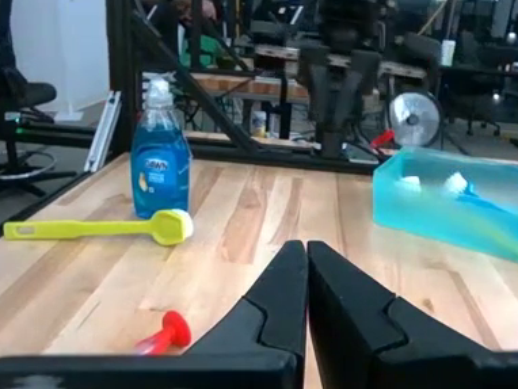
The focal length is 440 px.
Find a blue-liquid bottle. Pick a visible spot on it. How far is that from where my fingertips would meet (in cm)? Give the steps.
Where the fingertips would meet: pixel (315, 267), depth ≈ 10.9 cm
Blue-liquid bottle: pixel (160, 152), depth ≈ 50.5 cm
Forward = object depth − fingertip depth = 50.5 − 10.9 = 39.6 cm
Right of the fingertips ≈ -13.9 cm
Down from the fingertips ≈ -6.4 cm
Straight-line distance = √(forward² + right² + down²) = √(39.6² + (-13.9)² + (-6.4)²) = 42.5 cm
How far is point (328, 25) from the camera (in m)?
0.424
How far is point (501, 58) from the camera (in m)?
4.125
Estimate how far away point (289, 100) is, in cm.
176.4
